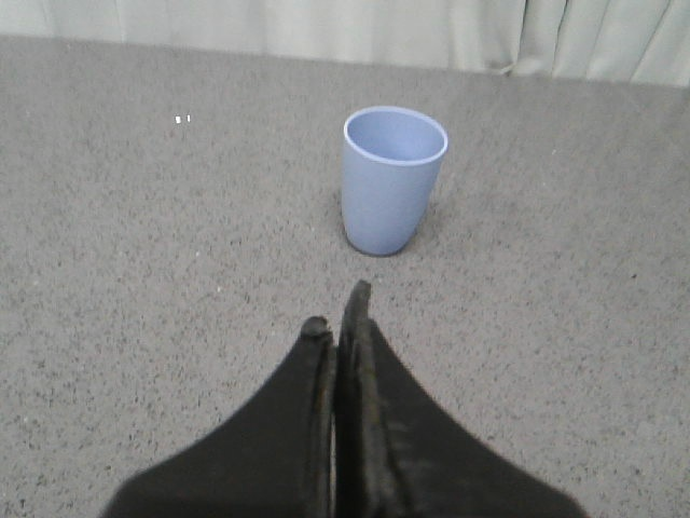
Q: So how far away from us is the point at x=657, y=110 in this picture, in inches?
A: It's roughly 27.8 inches from the lens.
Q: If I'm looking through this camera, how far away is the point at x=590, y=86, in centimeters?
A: 74.4 centimeters from the camera.
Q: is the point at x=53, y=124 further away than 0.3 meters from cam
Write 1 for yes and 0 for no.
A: 1
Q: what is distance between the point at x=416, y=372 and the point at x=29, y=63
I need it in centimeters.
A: About 58.9 centimeters apart.
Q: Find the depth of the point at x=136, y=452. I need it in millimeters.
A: It's roughly 307 millimeters from the lens.
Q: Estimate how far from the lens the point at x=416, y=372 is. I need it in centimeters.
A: 36.5 centimeters or so.
